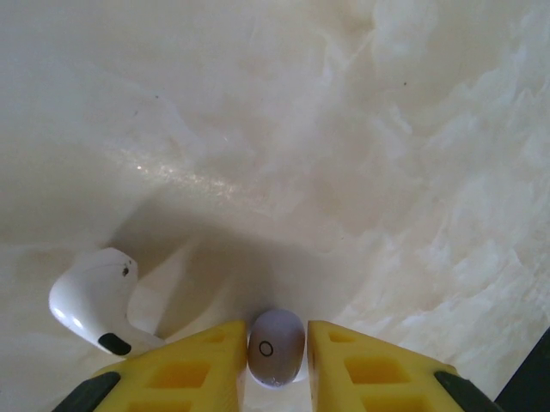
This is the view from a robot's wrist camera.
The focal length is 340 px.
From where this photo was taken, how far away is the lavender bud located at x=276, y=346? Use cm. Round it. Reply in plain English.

Measured from the camera, the lavender bud located at x=276, y=346 is 9 centimetres away.

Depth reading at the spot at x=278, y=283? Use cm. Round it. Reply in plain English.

The depth at the spot at x=278, y=283 is 10 centimetres.

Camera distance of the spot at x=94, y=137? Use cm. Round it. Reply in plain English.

The depth of the spot at x=94, y=137 is 6 centimetres.

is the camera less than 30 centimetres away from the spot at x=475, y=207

Yes

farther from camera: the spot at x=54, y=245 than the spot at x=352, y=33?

No

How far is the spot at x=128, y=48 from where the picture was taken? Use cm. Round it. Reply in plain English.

In camera coordinates, the spot at x=128, y=48 has a depth of 6 centimetres.

